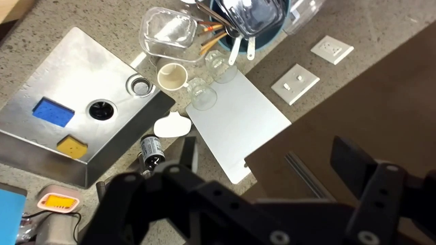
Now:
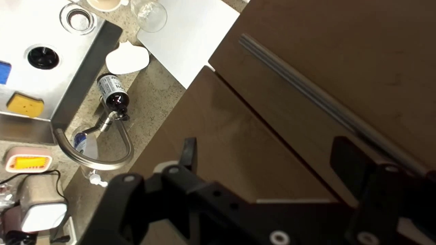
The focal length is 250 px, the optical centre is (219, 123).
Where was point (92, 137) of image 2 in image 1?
hidden
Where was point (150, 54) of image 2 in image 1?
[192, 124]
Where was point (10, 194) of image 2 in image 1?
[30, 229]
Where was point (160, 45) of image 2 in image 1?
[205, 121]
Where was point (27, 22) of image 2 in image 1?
[99, 82]
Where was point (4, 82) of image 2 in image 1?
[63, 125]
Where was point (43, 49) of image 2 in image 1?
[103, 103]
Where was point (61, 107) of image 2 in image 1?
[100, 154]
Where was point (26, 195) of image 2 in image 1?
[44, 233]
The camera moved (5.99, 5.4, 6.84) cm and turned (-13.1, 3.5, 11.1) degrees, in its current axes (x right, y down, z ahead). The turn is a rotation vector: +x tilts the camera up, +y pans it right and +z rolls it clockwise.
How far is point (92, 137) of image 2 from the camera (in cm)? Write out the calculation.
In image 1: hidden, so can't triangulate
Estimated depth ≈ 89.6 cm
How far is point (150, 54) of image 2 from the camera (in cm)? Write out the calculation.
In image 1: (192, 124)
Lens distortion: small
With the camera's turn undone = (192, 124) rotated by (13.1, -3.5, -11.1) degrees = (171, 73)
Parallax in x = 171 - 150 = 21 px
Pixels from centre = 171 - 219 = -48 px
Depth = (focal length × move right - pixels from centre × move ahead) / parallax = (250 × 5.99 - (-48) × 6.84) / 21 = (1497.5 - (-328.32)) / 21 = 1825.82 / 21 = 86.9 cm
